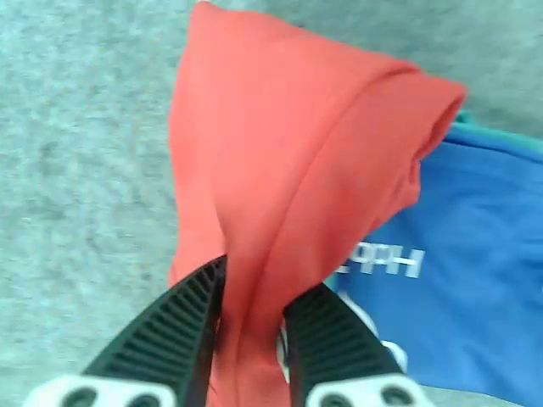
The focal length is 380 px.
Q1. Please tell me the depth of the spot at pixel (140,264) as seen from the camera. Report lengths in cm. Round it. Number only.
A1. 26

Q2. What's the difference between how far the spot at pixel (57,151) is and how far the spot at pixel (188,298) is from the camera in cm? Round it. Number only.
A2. 15

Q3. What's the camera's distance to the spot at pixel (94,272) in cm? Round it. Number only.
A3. 26

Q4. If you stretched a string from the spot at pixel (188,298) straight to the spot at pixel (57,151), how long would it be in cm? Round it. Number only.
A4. 20

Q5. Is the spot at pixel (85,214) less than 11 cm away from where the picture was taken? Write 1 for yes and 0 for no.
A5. 0

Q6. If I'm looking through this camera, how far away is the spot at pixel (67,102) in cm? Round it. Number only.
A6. 25

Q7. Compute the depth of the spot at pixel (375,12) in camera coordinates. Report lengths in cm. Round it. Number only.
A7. 25

